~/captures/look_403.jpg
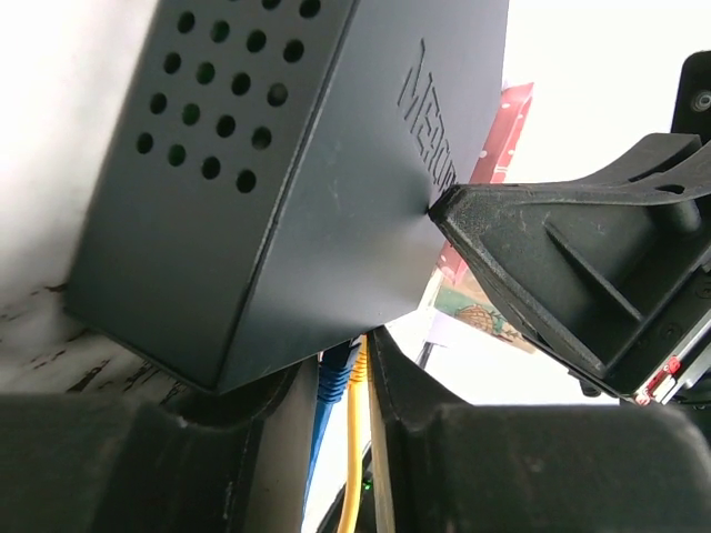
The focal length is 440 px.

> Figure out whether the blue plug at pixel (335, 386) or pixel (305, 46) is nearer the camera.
Pixel (305, 46) is closer.
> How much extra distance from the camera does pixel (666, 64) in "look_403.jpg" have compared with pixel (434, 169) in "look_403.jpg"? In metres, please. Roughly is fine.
About 0.38 meters.
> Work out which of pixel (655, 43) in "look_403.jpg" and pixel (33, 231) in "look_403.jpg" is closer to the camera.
Should be pixel (33, 231) in "look_403.jpg".
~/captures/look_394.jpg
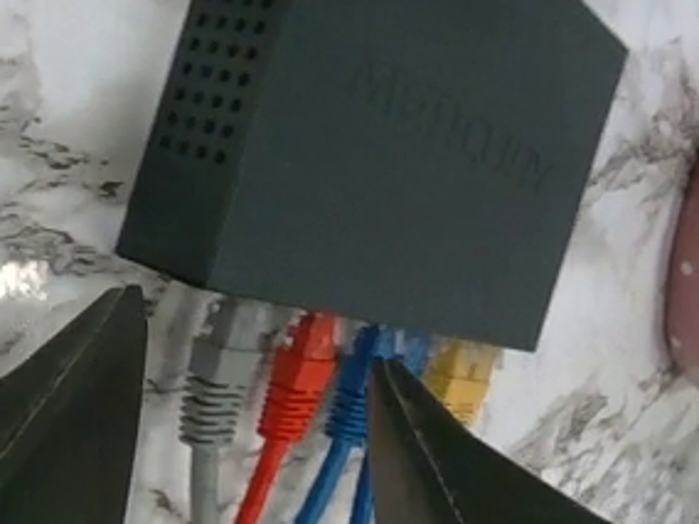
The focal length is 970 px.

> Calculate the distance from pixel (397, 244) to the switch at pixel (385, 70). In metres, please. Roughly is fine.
Best guess: 0.04 meters.
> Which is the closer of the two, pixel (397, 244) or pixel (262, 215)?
It looks like pixel (262, 215) is nearer.
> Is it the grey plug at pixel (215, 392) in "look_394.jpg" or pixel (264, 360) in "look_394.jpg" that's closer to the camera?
The grey plug at pixel (215, 392) in "look_394.jpg", I think.
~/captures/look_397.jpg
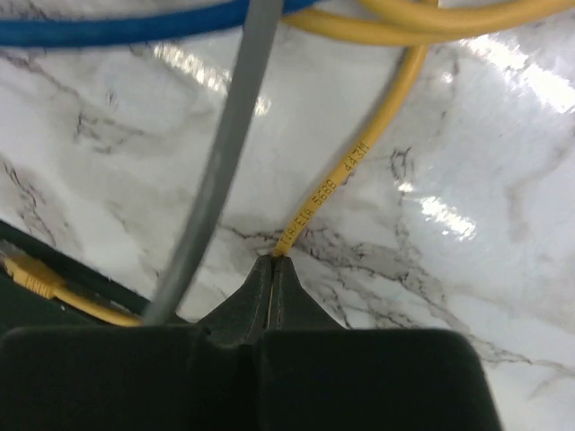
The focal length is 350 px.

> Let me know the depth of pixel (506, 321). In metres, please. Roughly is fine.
The camera is 0.15 meters from pixel (506, 321).
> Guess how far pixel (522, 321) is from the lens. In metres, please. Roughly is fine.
Estimated at 0.15 meters.
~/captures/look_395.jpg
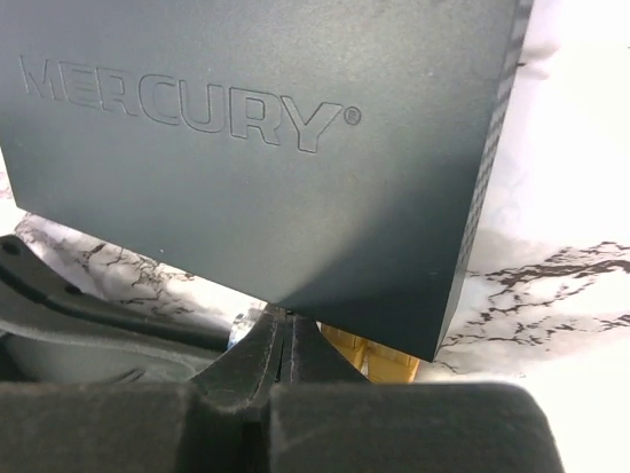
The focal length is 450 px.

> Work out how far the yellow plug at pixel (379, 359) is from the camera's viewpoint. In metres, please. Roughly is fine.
0.13 meters, roughly.
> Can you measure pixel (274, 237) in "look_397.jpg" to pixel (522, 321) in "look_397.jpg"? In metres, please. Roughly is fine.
Close to 0.11 meters.
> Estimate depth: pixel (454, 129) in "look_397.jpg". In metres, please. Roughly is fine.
About 0.12 meters.
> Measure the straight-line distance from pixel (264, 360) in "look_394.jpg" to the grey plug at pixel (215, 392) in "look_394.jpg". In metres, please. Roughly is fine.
Roughly 0.04 meters.
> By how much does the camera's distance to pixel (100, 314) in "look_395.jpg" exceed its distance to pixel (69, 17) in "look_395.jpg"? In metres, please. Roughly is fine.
Roughly 0.05 meters farther from the camera.
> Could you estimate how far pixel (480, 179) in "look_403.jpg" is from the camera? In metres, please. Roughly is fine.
That's 0.33 meters.
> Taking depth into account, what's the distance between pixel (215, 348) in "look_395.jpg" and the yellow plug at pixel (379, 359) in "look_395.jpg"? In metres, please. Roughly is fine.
The distance is about 0.07 meters.
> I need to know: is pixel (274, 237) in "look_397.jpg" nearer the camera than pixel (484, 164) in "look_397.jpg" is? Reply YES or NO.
NO
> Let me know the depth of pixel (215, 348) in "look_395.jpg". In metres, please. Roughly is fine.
Approximately 0.17 meters.
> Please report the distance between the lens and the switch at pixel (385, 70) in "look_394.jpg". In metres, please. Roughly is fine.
It's about 0.20 meters away.
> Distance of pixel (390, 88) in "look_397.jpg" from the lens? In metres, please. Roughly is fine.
About 0.11 meters.
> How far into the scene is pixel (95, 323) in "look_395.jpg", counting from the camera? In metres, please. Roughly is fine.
It's 0.16 meters away.
